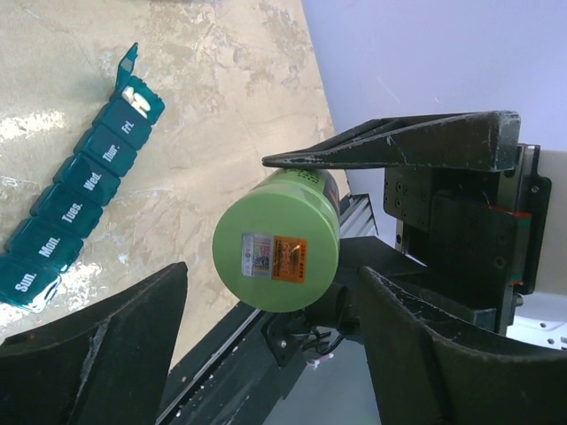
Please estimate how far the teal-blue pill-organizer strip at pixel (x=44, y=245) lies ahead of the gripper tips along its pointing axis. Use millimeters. 63 millimetres
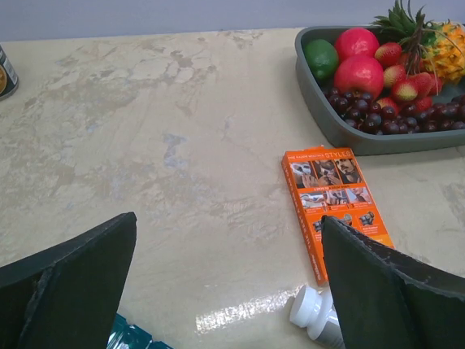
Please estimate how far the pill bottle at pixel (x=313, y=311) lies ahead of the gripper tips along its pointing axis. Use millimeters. 19 millimetres
